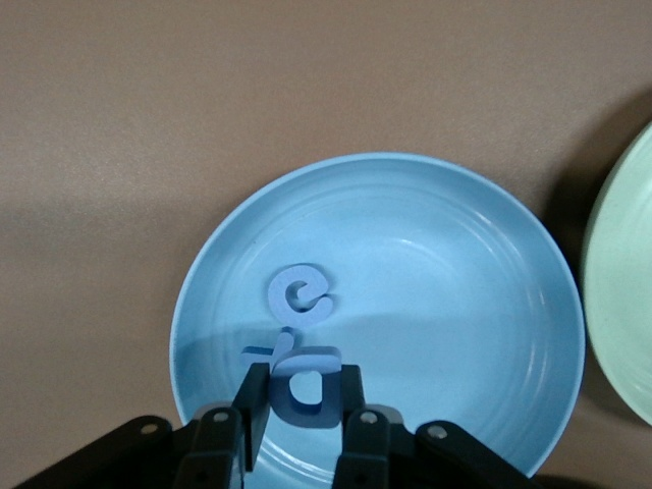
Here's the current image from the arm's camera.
Operator: Depth estimate for the point at <528, 255>, please. Answer in a sentence.
Robot: It's about 18.4 centimetres away.
Operator: What's the depth of the point at <299, 113> in this frame? Tell me briefly.
Robot: Maybe 19.3 centimetres.
Operator: Estimate depth: the point at <95, 413>. Tell me briefly.
Robot: Roughly 21.5 centimetres from the viewpoint.
Operator: How far into the scene is the point at <450, 342>, counting from the camera? Answer in a sentence.
Robot: The camera is 20.8 centimetres from the point at <450, 342>.
Operator: Along the viewing direction, how far away is the point at <457, 207>? Tell me briefly.
Robot: Roughly 18.6 centimetres.
